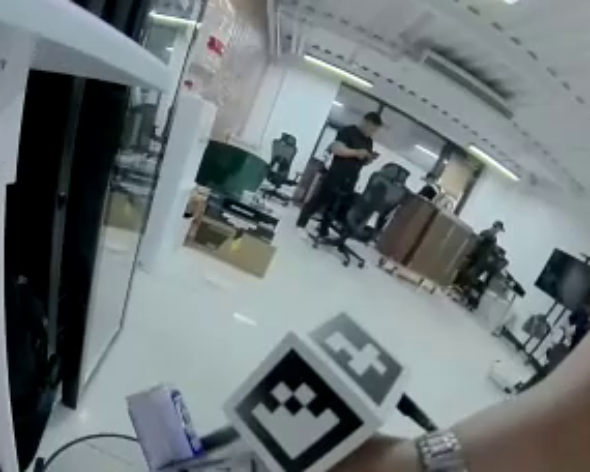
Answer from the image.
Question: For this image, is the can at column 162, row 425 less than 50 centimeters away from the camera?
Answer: Yes

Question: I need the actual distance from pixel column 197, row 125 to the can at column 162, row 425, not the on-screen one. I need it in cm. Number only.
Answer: 130.7

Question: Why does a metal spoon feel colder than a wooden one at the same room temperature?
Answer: Metal conducts heat away from your hand faster than wood does, so it feels colder.

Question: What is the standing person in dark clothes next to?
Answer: The standing person is next to a dark office chair.

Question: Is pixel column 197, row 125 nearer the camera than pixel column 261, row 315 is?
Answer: Yes

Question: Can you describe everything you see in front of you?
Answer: I see a bright, tilted view of an office or workshop, with a person in dark clothes standing by some office chairs and other people further back. Brown boxes, a green object and a screen on a stand are around the room. Close to me are a cube with black-and-white marker patterns, a small white and blue-purple object, and an arm wearing a metal watch.

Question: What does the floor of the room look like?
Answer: The floor is white, smooth and a little shiny.

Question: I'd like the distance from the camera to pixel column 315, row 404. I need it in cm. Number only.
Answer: 14.2

